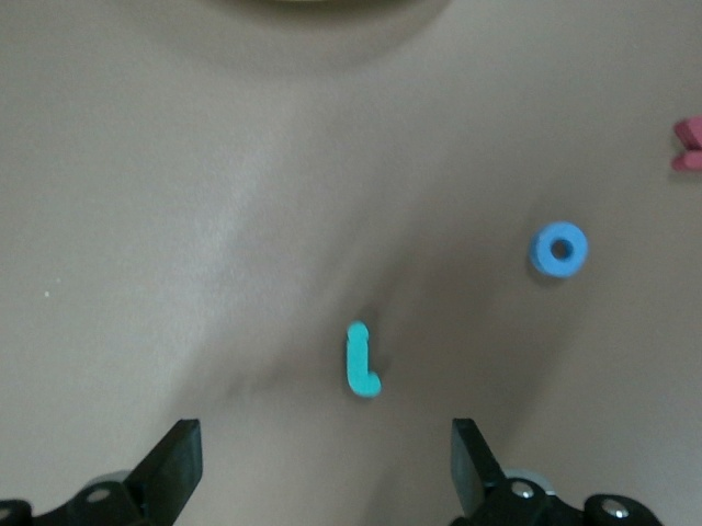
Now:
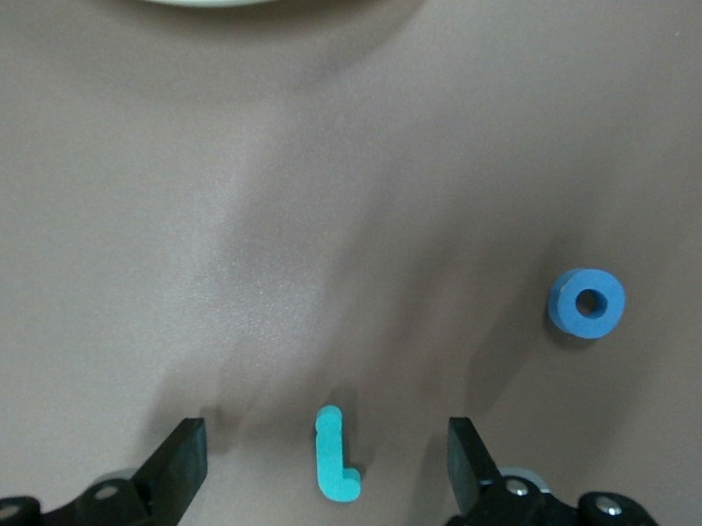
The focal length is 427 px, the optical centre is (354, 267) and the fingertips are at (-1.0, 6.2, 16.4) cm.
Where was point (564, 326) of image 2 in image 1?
[542, 267]
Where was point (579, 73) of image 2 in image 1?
[562, 70]
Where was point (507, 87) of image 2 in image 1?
[505, 78]
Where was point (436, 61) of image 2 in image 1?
[451, 54]
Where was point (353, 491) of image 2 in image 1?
[376, 387]
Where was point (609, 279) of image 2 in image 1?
[574, 230]
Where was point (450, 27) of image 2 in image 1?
[464, 27]
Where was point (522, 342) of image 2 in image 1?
[511, 282]
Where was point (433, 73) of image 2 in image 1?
[449, 64]
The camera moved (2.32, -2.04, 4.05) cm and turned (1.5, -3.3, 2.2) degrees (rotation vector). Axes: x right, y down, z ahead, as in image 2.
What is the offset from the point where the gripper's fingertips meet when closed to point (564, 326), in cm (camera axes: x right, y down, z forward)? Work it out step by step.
Same point in image 1: (542, 267)
Lens distortion: small
With the camera's turn undone = (542, 267) rotated by (-1.5, 3.3, -2.2) degrees = (572, 270)
Disparity in y = 270 - 326 = -56 px
Pixels from centre = 270 - 267 = 3 px
Depth = (focal length × move down - pixels from centre × move ahead) / disparity = (427 × (-2.04) - 3 × 4.05) / (-56) = (-871.08 - 12.15) / (-56) = -883.23 / (-56) = 15.8 cm
Right of the camera = (x - centre x) × depth / focal length = (564 - 354) × 15.8 / 427 = 7.8 cm
Down from the camera = (y - centre y) × depth / focal length = (326 - 267) × 15.8 / 427 = 2.2 cm
Offset = (right, down, depth) - fingertips = (7.8, 2.2, 15.8) - (-1.0, 6.2, 16.4) = (8.8, -4.0, -0.6) cm
Would closing now pinch that exact spot? no
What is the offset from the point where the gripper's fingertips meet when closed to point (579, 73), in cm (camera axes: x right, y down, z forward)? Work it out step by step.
Same point in image 1: (562, 70)
Lens distortion: small
With the camera's turn undone = (562, 70) rotated by (-1.5, 3.3, -2.2) degrees = (583, 69)
Disparity in x = 583 - 579 = 4 px, too small to triangulate
Depth ≈ 15.6 cm
Right of the camera = (x - centre x) × depth / focal length = (579 - 354) × 15.6 / 427 = 8.2 cm
Down from the camera = (y - centre y) × depth / focal length = (73 - 267) × 15.6 / 427 = -7.1 cm
Offset = (right, down, depth) - fingertips = (8.2, -7.1, 15.6) - (-1.0, 6.2, 16.4) = (9.2, -13.3, -0.8) cm
Would closing now pinch that exact spot? no
